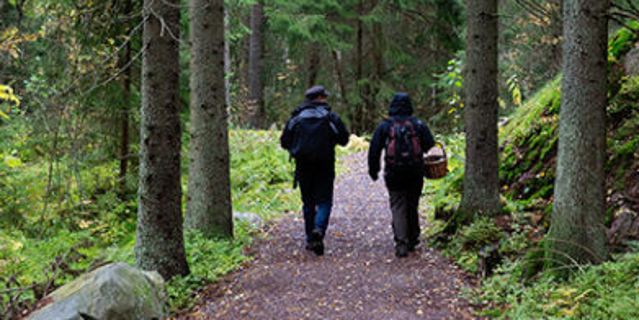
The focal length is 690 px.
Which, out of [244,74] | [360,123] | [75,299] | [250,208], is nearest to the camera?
[75,299]

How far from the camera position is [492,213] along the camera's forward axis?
9189mm

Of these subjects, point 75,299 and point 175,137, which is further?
point 175,137

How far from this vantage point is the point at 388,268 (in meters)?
8.50

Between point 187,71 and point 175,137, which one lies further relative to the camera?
point 187,71

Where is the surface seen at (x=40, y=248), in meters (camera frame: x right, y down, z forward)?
(-4.45, 1.42, 11.34)

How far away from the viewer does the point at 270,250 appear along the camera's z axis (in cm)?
975

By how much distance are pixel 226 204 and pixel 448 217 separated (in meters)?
3.28

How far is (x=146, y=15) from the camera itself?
24.6 ft

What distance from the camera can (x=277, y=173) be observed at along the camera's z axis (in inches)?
632

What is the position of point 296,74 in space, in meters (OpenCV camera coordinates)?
(-1.01, -3.91, 31.23)

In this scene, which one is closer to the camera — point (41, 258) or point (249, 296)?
point (249, 296)

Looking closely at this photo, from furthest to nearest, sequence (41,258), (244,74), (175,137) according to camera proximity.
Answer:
(244,74) > (41,258) > (175,137)

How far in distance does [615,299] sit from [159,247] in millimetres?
4903

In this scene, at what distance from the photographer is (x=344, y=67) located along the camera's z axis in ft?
98.7

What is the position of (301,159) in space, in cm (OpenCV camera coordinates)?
(-23, -1, 933)

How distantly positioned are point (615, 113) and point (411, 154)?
9.54ft

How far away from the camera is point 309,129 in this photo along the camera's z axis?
926 centimetres

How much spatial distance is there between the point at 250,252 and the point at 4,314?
3.12 m

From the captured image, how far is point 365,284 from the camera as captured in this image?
25.7 ft

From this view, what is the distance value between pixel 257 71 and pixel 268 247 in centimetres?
1581

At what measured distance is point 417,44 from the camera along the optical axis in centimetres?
2570

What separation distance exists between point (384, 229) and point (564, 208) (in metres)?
4.24
